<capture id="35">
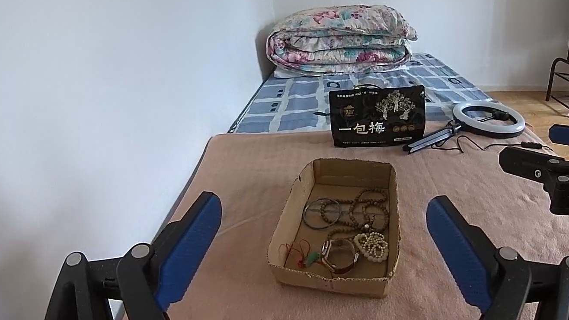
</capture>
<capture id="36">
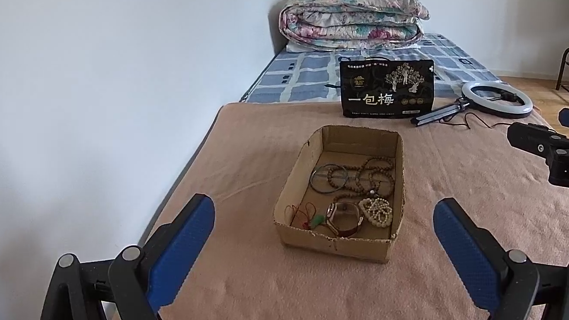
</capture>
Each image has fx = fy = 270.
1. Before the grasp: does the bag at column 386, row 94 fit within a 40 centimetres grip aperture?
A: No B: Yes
B: Yes
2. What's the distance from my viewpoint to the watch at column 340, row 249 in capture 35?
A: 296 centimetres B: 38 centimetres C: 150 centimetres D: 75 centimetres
B: 38 centimetres
